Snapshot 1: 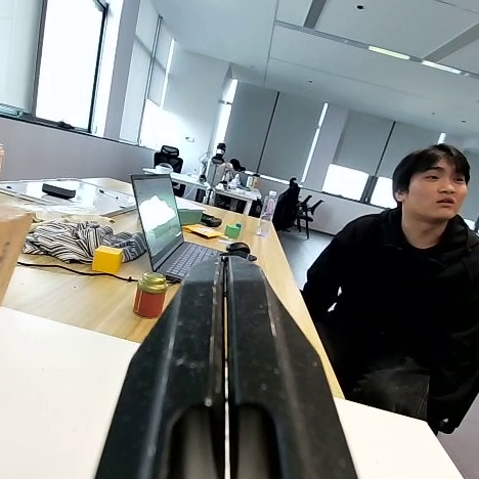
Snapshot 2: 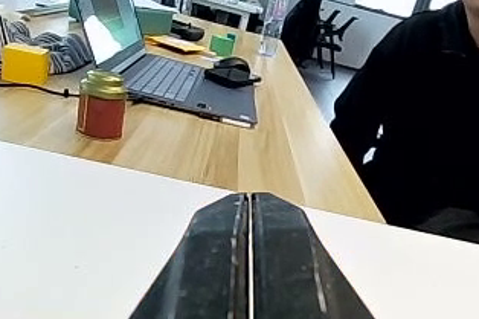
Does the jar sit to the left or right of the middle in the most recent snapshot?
left

